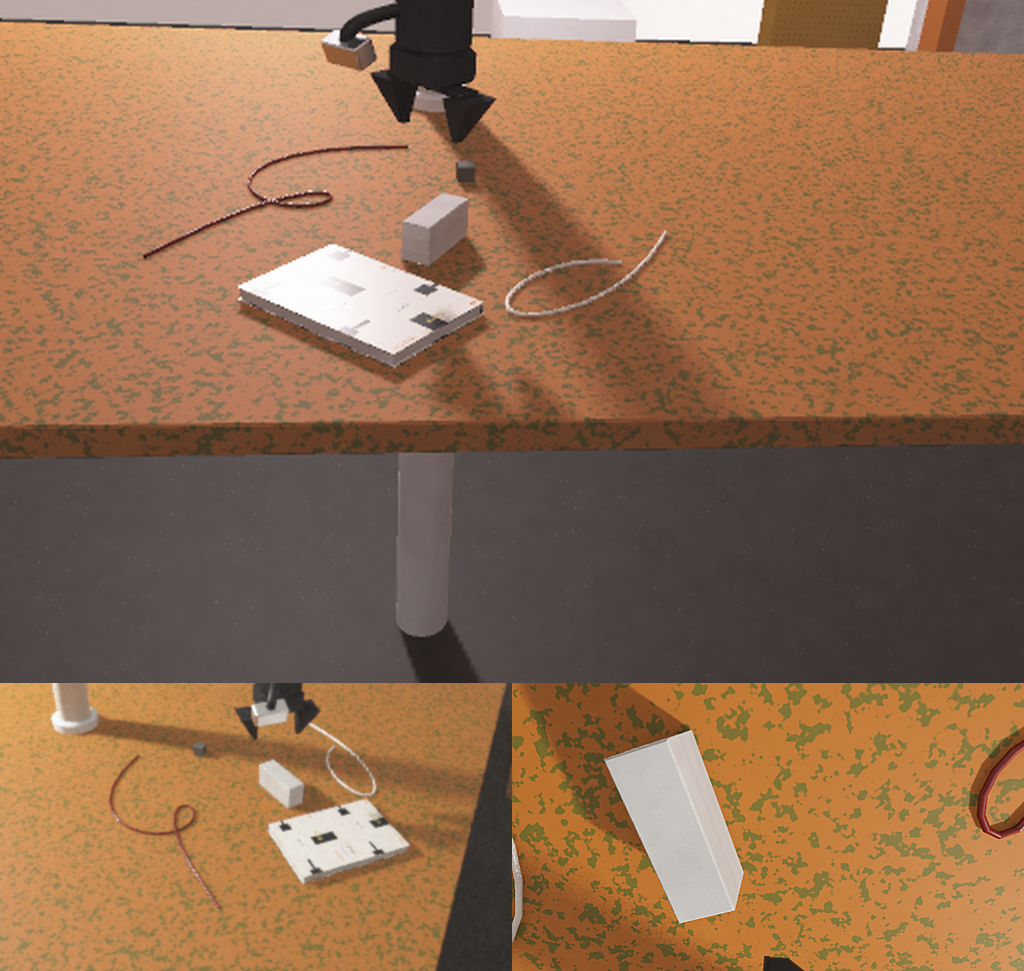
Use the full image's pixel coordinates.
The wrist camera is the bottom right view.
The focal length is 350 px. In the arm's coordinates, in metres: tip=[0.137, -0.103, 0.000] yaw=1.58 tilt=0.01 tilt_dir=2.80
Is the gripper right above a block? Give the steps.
Block: pixel (680, 825)
Going straight down, the gripper lands at: (701, 845)
Offset right in the image ≈ -0.009 m
Offset up in the image ≈ 0.010 m
Image right, in the arm's axes = (cos(yaw), sin(yaw)) = (cos(1.58), sin(1.58)) = (-0.009, 1.000)
Image up, in the arm's axes = (-sin(yaw), cos(yaw)) = (-1.000, -0.009)
Move = offset right × image right + offset up × image up = -0.009 × (-0.009, 1.000) + 0.010 × (-1.000, -0.009) = (-0.010, -0.009) m
Target = tip + move = (0.137, -0.103) + (-0.010, -0.009) = (0.127, -0.112) m
Length of the move = √((-0.010)² + (-0.009)²) = 0.013 m
Lined up (within 0.02 m)? 0.013 < 0.02, so yes
